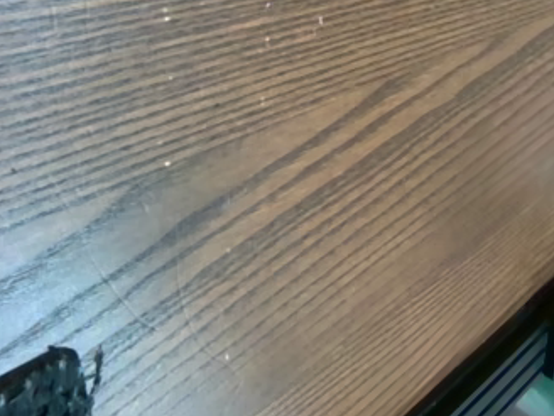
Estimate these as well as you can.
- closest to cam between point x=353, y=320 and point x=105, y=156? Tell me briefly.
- The nearer one is point x=105, y=156.
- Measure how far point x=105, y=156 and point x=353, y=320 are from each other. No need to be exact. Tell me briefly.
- About 0.14 m.
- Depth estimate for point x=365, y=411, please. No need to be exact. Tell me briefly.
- 0.29 m from the camera.
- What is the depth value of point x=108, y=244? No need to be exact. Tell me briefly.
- I'd estimate 0.17 m.
